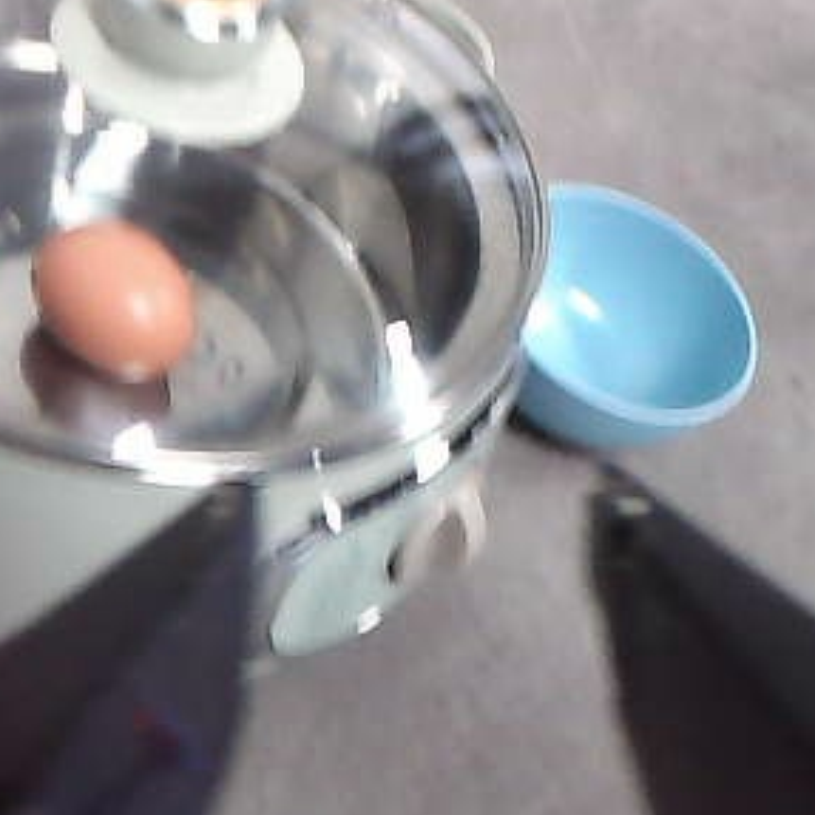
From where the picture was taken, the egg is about 43 cm away.
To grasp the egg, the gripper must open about 6 cm.
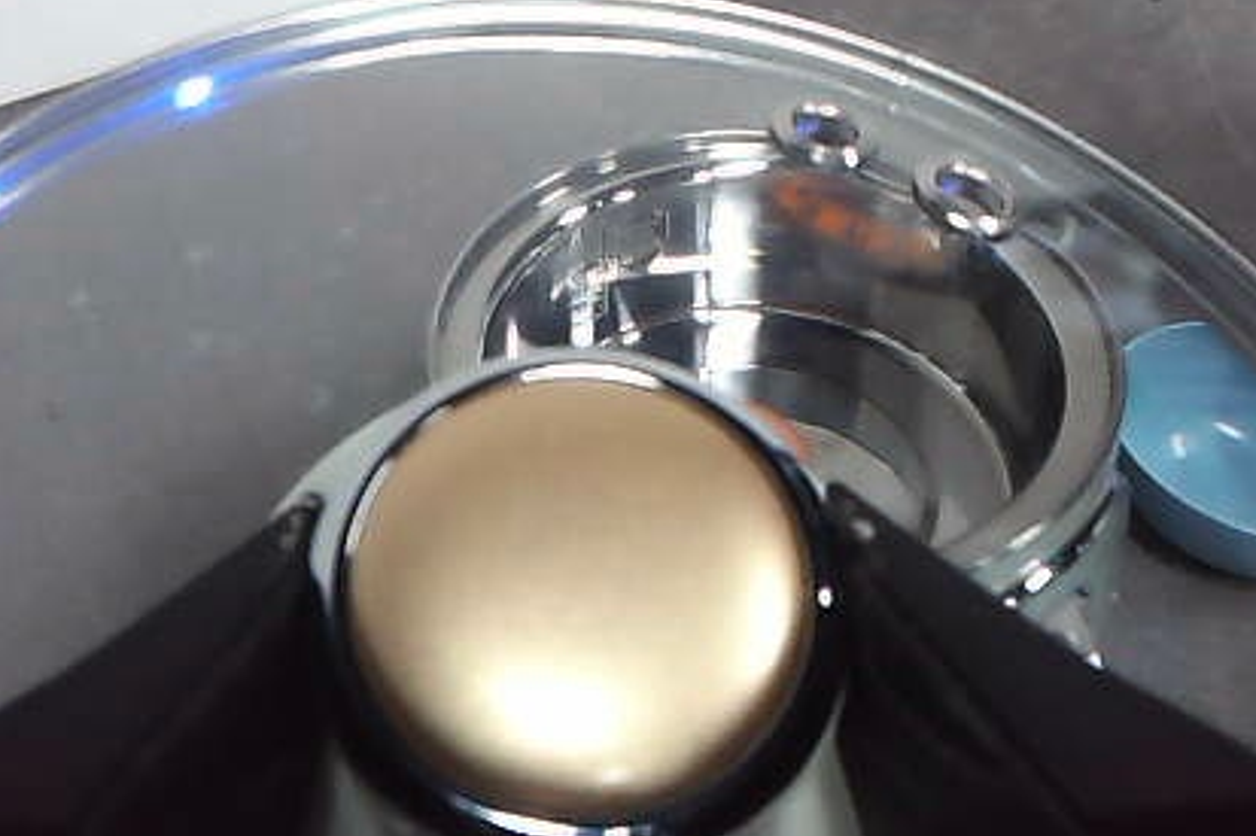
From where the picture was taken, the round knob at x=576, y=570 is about 10 cm away.
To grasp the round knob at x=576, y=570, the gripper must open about 4 cm.
